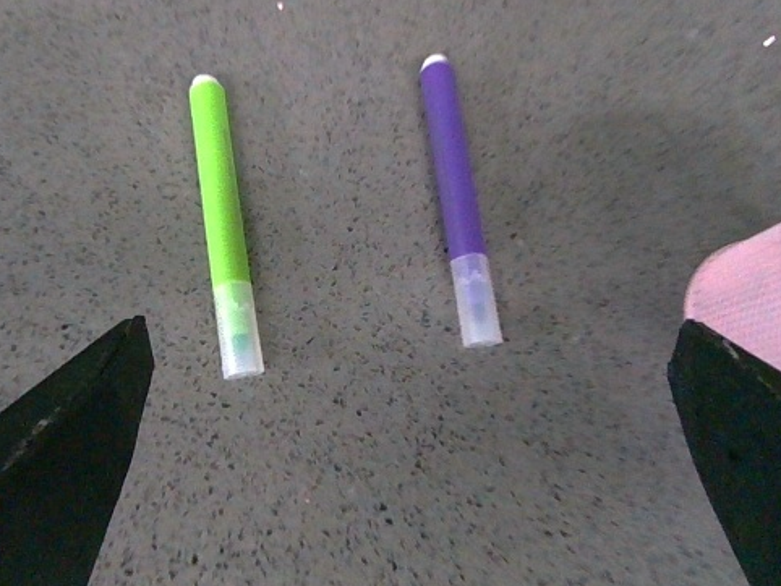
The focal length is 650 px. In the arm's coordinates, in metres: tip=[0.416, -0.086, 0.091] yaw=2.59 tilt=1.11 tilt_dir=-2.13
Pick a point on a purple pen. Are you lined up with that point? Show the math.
Purple pen: pixel (467, 250)
Where the gripper would land if lowered straight down: (354, 513)
Error right in the image ≈ 0.049 m
Error up in the image ≈ 0.105 m
Image right, in the arm's axes = (cos(yaw), sin(yaw)) = (cos(2.59), sin(2.59)) = (-0.852, 0.524)
Image up, in the arm's axes = (-sin(yaw), cos(yaw)) = (-0.524, -0.852)
Move = error right * image right + error up * image up = 0.049 * (-0.852, 0.524) + 0.105 * (-0.524, -0.852) = (-0.097, -0.064) m
New position = tip + move = (0.416, -0.086) + (-0.097, -0.064) = (0.319, -0.150) m
Distance to move = sqrt((-0.097)^2 + (-0.064)^2) = 0.116 m
Lined up (within 0.02 m)? 0.116 >= 0.02, so no
